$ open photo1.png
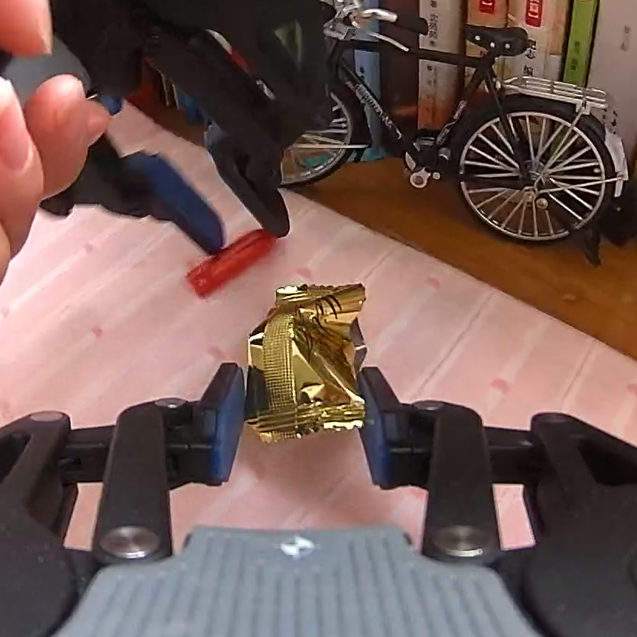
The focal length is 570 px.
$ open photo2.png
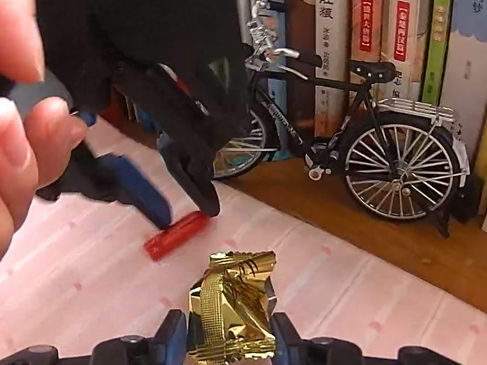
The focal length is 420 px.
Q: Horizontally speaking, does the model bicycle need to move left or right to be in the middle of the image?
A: left
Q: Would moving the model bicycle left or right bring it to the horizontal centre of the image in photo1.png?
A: left
